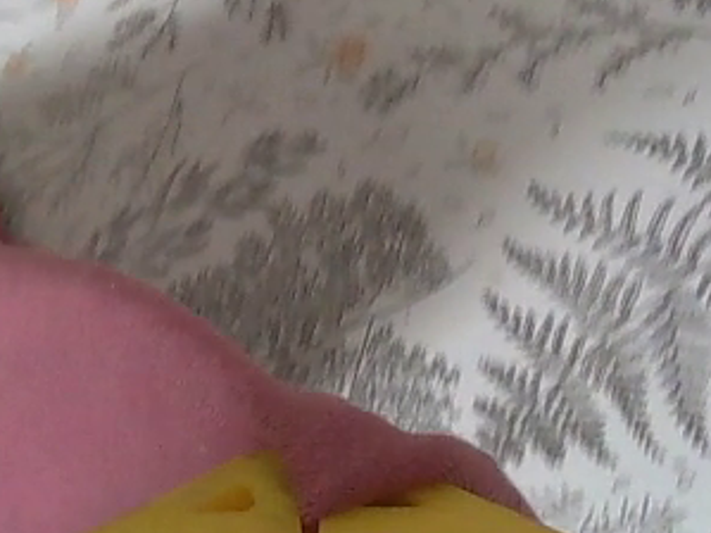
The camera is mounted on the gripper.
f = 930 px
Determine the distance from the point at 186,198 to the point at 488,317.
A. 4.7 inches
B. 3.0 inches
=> A. 4.7 inches
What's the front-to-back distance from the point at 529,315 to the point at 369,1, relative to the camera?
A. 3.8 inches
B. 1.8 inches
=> B. 1.8 inches
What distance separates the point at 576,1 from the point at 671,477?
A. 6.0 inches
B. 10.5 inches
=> A. 6.0 inches
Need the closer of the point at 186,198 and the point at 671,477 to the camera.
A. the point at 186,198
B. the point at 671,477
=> B. the point at 671,477
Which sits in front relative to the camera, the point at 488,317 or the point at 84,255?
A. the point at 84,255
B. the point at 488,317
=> B. the point at 488,317
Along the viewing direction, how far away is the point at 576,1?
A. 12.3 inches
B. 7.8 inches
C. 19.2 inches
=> A. 12.3 inches
